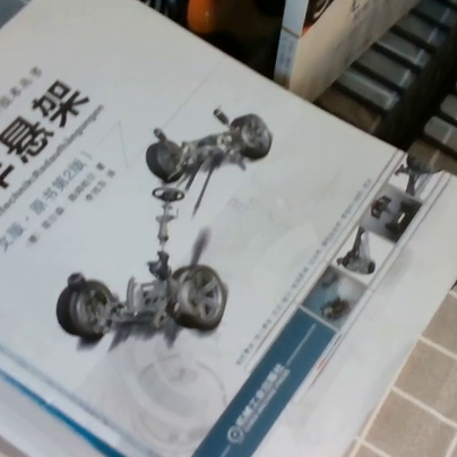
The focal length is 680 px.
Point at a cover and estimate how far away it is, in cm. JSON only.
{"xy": [193, 260], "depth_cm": 32.3}
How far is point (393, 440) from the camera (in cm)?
41.7
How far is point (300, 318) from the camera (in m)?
0.315
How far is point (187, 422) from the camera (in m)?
0.296
